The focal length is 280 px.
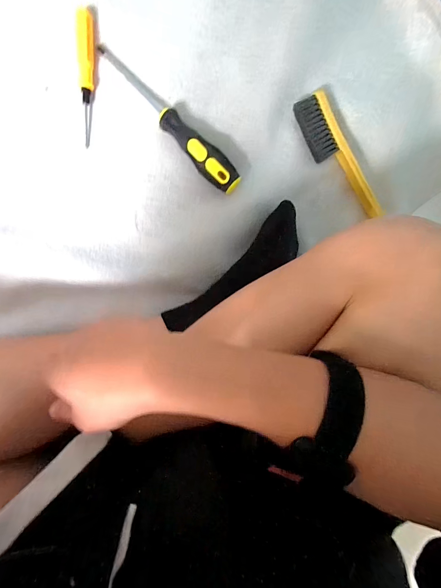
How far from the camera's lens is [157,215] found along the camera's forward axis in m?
0.338

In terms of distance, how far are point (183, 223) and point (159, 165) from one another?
0.072 m

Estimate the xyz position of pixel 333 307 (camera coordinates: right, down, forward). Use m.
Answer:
(0.084, 0.010, 0.209)

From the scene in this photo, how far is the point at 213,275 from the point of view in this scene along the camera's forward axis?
339 millimetres

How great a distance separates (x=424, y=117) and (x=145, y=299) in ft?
1.241

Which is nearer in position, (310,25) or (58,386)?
(58,386)

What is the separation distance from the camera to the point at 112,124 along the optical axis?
1.044ft

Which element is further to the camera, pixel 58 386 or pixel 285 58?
pixel 285 58

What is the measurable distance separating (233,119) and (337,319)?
0.250m

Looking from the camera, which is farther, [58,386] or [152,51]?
[152,51]

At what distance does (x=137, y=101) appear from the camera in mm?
315

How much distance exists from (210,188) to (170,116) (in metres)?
0.083

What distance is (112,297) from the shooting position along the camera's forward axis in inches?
13.30

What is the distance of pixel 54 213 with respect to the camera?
12.82 inches

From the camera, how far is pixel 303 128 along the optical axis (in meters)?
0.311

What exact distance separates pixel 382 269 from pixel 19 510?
36.2cm

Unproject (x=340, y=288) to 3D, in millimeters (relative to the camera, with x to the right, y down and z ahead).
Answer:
(89, -4, 208)

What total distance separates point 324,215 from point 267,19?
0.691 feet

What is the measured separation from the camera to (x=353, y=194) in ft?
1.073

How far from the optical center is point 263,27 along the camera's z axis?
0.295 metres

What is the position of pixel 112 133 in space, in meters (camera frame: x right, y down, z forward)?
(-0.123, -0.182, 0.320)
